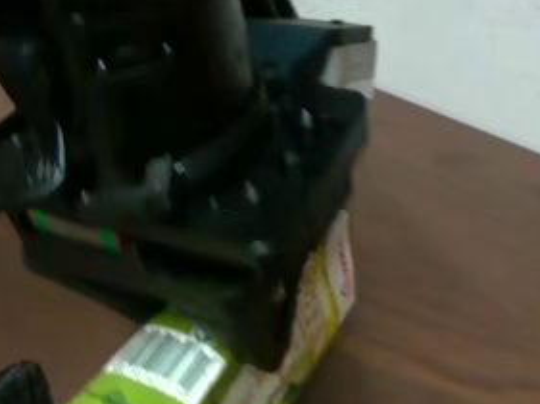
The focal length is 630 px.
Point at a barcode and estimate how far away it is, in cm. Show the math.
Location: (183, 378)
Edges: (127, 343), (213, 382)
Size in the image = √((213 - 127)² + (382 - 343)²) = 94 px
Real size ≈ 2.9 cm
Distance = focal length × real size / size in the image = 630 × 2.9 / 94 = 19.4 cm
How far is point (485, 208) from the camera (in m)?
0.494
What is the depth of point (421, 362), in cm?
33.5
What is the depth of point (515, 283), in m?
0.422
